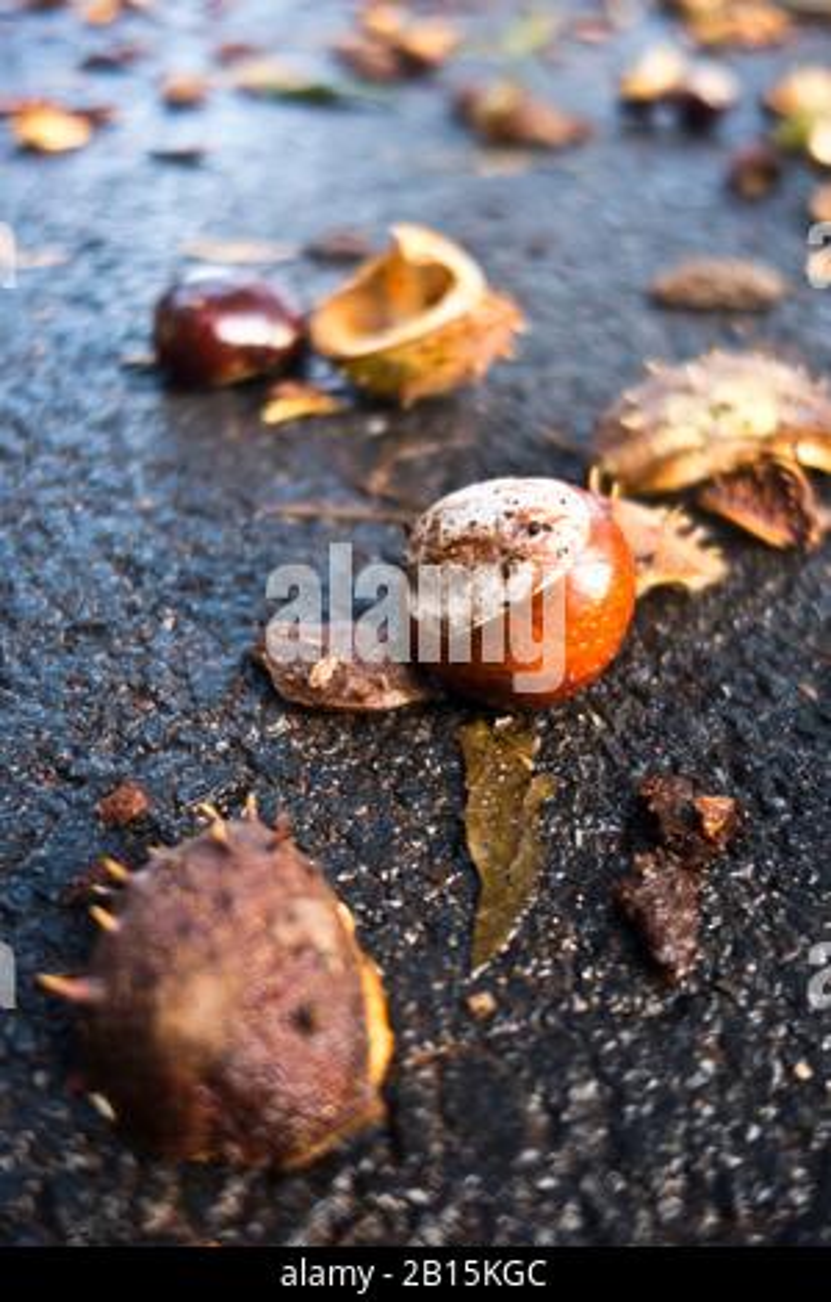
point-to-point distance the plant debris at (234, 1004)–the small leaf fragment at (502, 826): 2.3 inches
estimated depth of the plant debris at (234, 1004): 9.3 inches
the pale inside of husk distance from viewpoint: 15.3 inches
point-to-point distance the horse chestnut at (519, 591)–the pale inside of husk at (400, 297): 5.0 inches
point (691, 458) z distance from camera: 13.1 inches
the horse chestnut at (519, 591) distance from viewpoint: 11.0 inches
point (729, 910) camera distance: 10.7 inches
